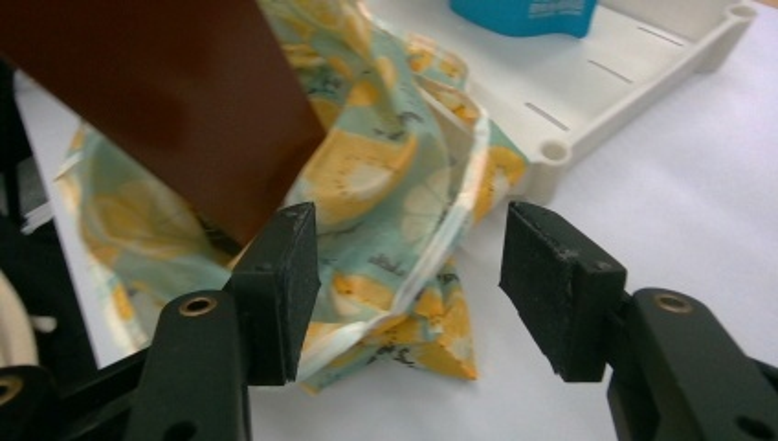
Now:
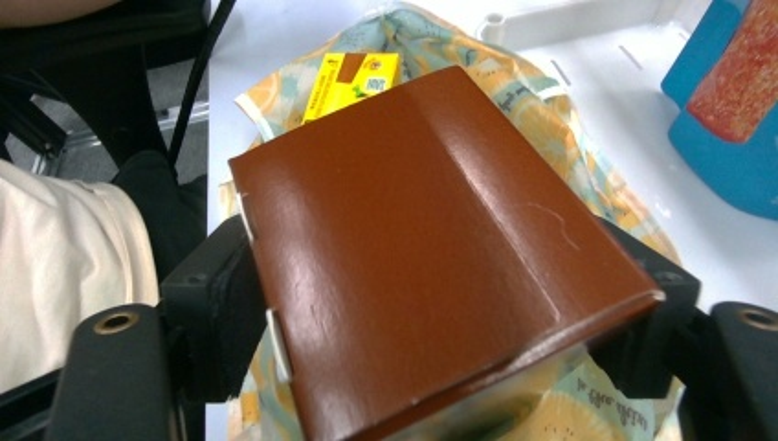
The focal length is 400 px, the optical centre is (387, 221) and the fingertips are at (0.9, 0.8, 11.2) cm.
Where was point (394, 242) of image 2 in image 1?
out of view
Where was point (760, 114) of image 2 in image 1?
out of view
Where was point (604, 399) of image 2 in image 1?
[400, 135]
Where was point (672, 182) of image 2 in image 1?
[463, 36]
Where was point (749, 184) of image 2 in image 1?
[510, 11]
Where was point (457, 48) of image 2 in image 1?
out of view
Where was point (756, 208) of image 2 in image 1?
[524, 29]
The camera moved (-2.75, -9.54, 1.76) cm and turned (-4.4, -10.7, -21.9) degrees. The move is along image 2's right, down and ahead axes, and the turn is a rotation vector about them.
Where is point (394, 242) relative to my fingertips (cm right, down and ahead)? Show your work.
Match in image 1: out of view, so can't triangulate
Depth by eye ~ 7.5 cm
Right of the camera = (x - centre x) * depth / focal length = (394 - 387) * 7.5 / 400 = 0.1 cm
Down from the camera = (y - centre y) * depth / focal length = (242 - 221) * 7.5 / 400 = 0.4 cm
From the fingertips = (right, down, depth) - fingertips = (0.1, 0.4, 7.5) - (0.9, 0.8, 11.2) = (-0.8, -0.4, -3.7) cm
Would closing now pinch that exact spot? maybe
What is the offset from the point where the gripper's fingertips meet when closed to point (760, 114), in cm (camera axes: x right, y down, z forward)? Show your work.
Match in image 1: out of view, so can't triangulate
Depth by eye ~ 22.7 cm
Right of the camera ~ 21.4 cm
Down from the camera ~ -6.1 cm
From the fingertips = (right, down, depth) - fingertips = (21.4, -6.1, 22.7) - (0.9, 0.8, 11.2) = (20.5, -6.9, 11.5) cm
Would closing now pinch that exact spot? no
